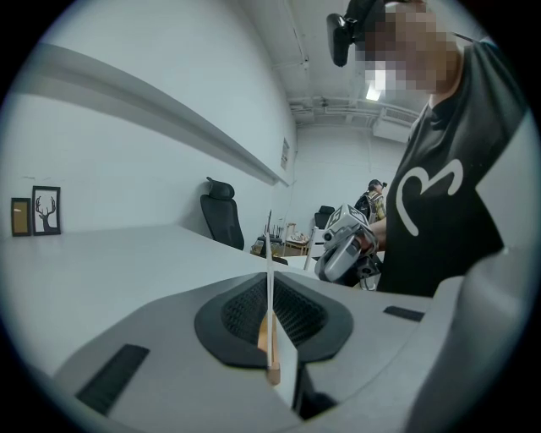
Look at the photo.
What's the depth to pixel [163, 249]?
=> About 39.9 cm.
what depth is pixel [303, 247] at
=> Maybe 198.9 cm.
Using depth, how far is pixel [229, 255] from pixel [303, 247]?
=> Approximately 170.1 cm.
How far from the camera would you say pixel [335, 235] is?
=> About 24.8 cm from the camera.
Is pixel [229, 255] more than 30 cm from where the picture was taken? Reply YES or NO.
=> YES.
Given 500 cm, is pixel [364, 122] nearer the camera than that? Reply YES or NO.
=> YES.
